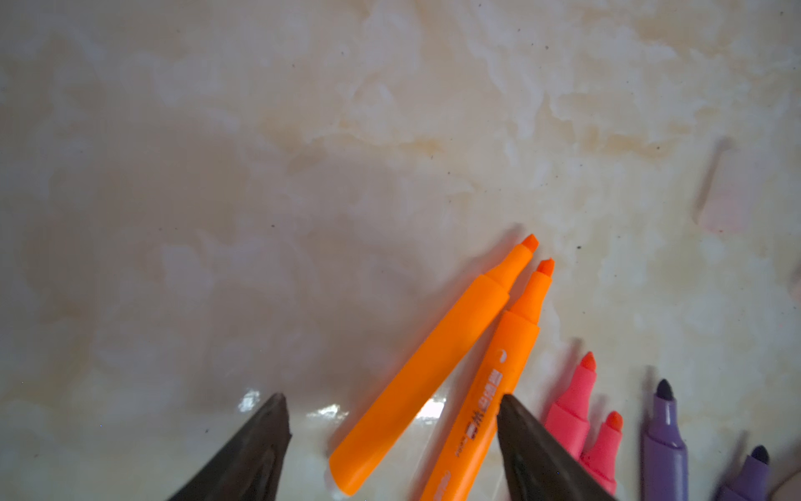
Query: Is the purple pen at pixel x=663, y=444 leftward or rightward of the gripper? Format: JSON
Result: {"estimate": "right"}
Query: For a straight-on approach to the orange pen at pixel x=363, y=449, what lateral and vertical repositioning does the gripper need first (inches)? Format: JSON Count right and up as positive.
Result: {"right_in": -0.4, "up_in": -1.0}
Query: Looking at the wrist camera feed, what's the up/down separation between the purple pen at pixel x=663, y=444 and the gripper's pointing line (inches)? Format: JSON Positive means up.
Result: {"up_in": -1.9}
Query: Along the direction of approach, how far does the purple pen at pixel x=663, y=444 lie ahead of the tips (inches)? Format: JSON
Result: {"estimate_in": 0.7}
